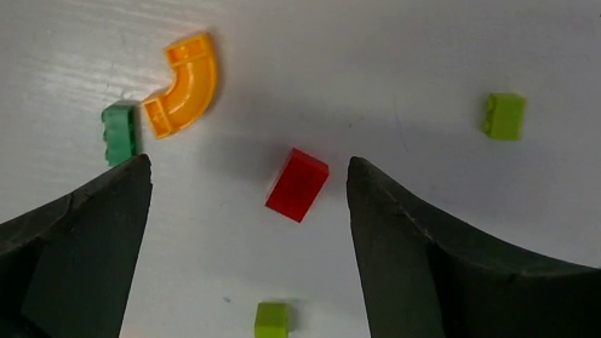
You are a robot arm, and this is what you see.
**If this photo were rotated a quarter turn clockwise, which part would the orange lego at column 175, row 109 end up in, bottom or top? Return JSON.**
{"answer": "top"}

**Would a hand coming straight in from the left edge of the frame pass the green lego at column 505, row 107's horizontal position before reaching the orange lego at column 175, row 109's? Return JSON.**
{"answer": "no"}

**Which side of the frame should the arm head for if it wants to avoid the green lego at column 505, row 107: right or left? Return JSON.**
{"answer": "left"}

